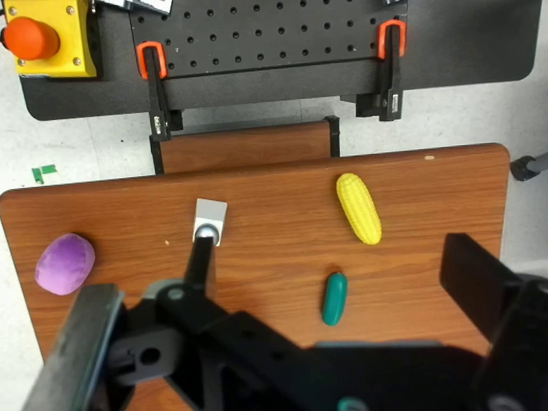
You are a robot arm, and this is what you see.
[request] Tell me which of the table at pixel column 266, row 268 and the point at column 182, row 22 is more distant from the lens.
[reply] The table at pixel column 266, row 268, by depth.
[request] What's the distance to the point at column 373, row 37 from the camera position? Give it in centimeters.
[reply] Estimated at 46.0 cm.
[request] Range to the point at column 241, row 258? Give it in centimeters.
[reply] That's 51.5 cm.
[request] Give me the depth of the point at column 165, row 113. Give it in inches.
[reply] Its depth is about 17.9 in.
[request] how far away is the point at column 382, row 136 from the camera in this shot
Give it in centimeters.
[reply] It's 127.4 cm away.
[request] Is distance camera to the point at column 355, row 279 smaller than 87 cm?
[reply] Yes.
